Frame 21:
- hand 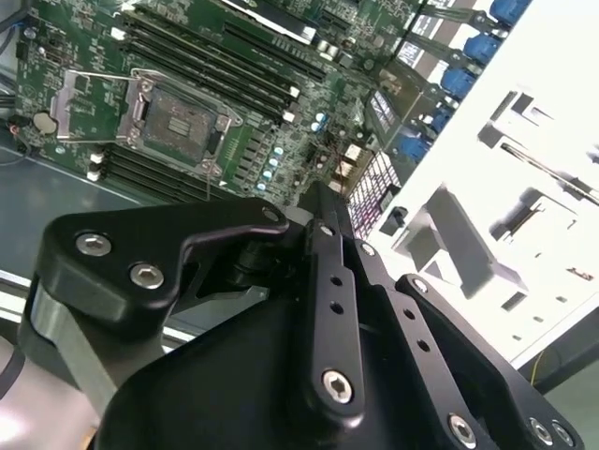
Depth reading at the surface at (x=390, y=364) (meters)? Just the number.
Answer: 0.084
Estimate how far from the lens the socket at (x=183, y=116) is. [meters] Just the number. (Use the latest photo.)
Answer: 0.335
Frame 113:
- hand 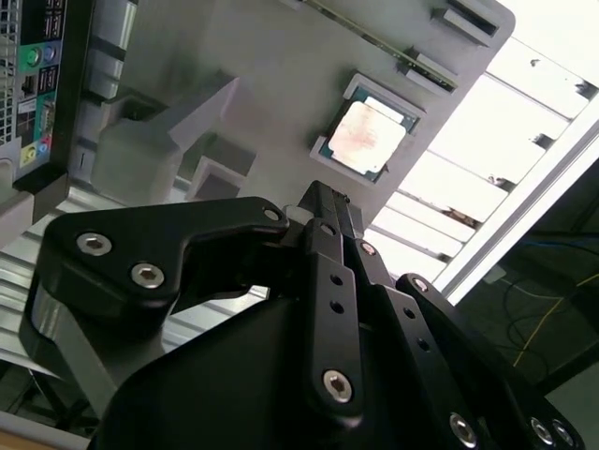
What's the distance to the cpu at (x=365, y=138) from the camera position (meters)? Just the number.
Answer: 0.255
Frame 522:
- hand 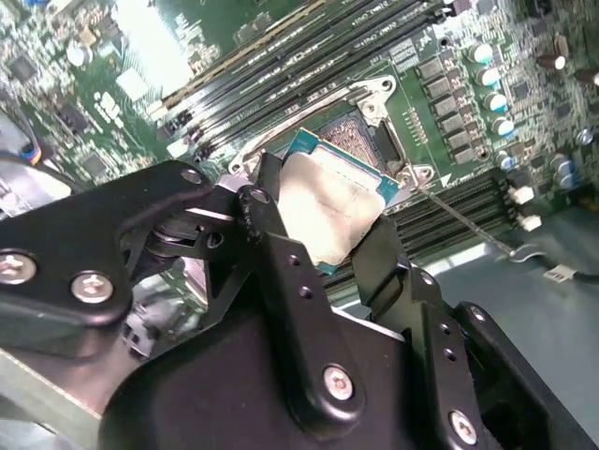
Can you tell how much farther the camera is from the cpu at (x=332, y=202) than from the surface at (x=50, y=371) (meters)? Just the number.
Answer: 0.090
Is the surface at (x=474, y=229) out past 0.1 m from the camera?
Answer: yes
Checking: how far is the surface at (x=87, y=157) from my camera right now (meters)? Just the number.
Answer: 0.219
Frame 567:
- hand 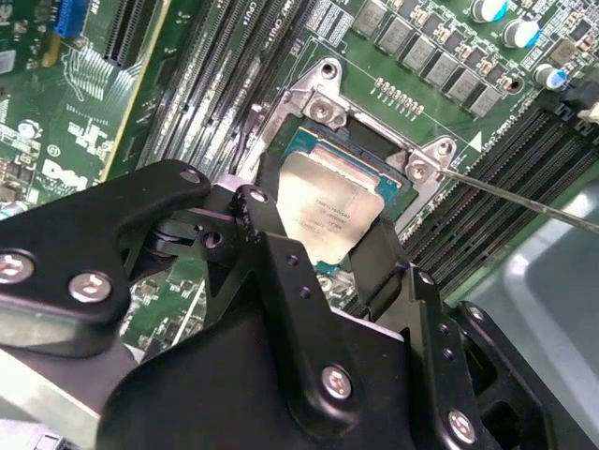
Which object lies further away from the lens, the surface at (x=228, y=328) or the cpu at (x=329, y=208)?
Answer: cpu at (x=329, y=208)
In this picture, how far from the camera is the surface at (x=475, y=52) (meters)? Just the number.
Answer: 0.132
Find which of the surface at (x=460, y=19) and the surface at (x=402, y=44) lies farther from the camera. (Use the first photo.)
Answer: surface at (x=402, y=44)
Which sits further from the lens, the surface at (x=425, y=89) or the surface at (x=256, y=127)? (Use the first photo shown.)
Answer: surface at (x=256, y=127)
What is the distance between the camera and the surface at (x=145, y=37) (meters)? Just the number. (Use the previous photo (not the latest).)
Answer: 0.184
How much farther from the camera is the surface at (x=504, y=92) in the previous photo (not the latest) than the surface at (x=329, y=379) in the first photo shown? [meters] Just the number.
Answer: 0.125
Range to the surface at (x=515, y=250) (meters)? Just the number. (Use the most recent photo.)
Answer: 0.175
